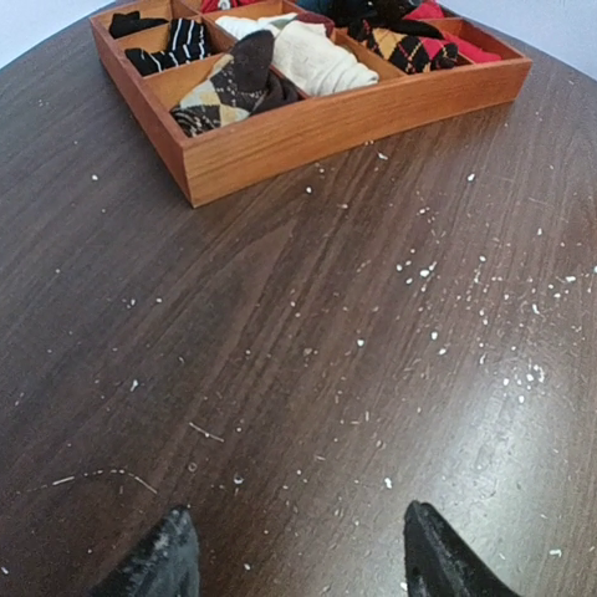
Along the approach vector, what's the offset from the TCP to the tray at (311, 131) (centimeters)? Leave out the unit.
21.3
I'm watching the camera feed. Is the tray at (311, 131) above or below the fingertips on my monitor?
above
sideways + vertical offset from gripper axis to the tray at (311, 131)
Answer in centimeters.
0.5 right / 8.5 up
